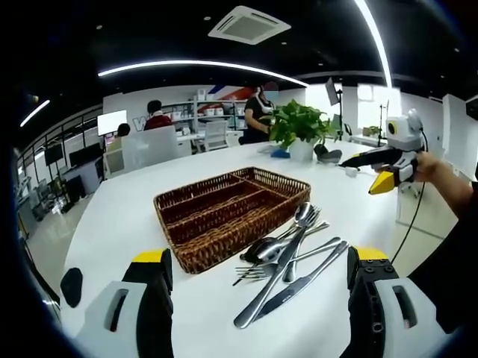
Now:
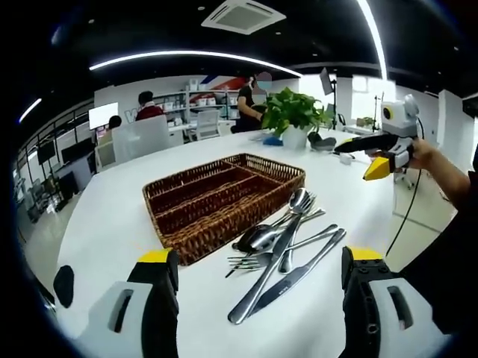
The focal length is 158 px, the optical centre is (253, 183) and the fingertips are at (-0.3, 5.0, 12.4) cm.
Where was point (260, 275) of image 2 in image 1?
[265, 284]
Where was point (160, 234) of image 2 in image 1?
[172, 244]
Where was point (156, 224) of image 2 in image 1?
[168, 234]
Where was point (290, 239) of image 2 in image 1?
[295, 251]
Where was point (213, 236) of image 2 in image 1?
[222, 247]
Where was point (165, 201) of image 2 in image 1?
[176, 212]
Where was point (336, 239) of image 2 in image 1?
[339, 250]
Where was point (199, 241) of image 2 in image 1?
[209, 251]
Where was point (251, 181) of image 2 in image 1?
[258, 195]
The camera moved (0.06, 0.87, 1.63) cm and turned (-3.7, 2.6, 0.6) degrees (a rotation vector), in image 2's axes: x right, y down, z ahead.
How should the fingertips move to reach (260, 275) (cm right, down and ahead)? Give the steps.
Match in image 1: (265, 284)
Lens distortion: too large to triangulate
Depth ≈ 19.2 cm
Right of the camera ≈ 1.0 cm
Down from the camera ≈ 12.8 cm
Offset = (right, down, depth) − fingertips = (1.0, 12.8, 19.2) − (-0.3, 5.0, 12.4) = (1.3, 7.8, 6.8) cm
Between the fingers? no
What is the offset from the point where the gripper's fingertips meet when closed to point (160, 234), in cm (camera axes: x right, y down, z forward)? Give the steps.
Match in image 1: (172, 244)
Lens distortion: too large to triangulate
Depth ≈ 18.8 cm
Right of the camera ≈ -13.1 cm
Down from the camera ≈ 7.3 cm
Offset = (right, down, depth) − fingertips = (-13.1, 7.3, 18.8) − (-0.3, 5.0, 12.4) = (-12.8, 2.3, 6.4) cm
Between the fingers? no
